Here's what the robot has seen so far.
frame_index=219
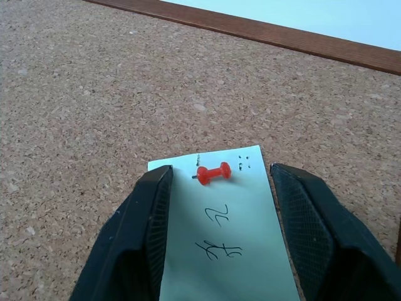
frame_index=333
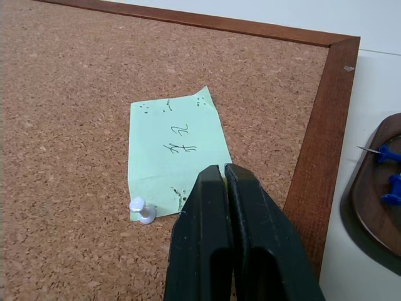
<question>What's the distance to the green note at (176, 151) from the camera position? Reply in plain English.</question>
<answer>The distance from the camera to the green note at (176, 151) is 0.128 m.</answer>
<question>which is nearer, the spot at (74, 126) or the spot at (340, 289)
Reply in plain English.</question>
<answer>When the spot at (74, 126) and the spot at (340, 289) are compared by distance to the camera, the closer is the spot at (340, 289).</answer>
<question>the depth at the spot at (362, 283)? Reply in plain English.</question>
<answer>In this image, the depth of the spot at (362, 283) is roughly 0.091 m.</answer>
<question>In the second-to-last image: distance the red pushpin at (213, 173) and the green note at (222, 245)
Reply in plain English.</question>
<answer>Measured in 3D, the distance from the red pushpin at (213, 173) to the green note at (222, 245) is 0.029 m.</answer>
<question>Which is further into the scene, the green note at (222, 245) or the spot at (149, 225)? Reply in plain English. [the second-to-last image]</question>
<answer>Checking the green note at (222, 245) against the spot at (149, 225), the farther from the camera turns out to be the green note at (222, 245).</answer>
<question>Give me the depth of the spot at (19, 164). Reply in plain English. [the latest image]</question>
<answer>The photo places the spot at (19, 164) at a depth of 0.130 m.</answer>
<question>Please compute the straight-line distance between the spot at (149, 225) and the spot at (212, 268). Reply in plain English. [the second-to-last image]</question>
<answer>In the real scene, the spot at (149, 225) and the spot at (212, 268) are separated by 0.036 m, point to point.</answer>
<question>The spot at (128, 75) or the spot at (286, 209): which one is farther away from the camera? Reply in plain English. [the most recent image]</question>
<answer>Comparing the spot at (286, 209) and the spot at (128, 75), the more distant object is the spot at (128, 75).</answer>
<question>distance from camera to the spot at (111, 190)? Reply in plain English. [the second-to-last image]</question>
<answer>From where the picture was taken, the spot at (111, 190) is about 0.107 m away.</answer>
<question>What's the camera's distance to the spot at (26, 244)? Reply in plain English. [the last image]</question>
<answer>The camera sees the spot at (26, 244) at a depth of 0.104 m.</answer>
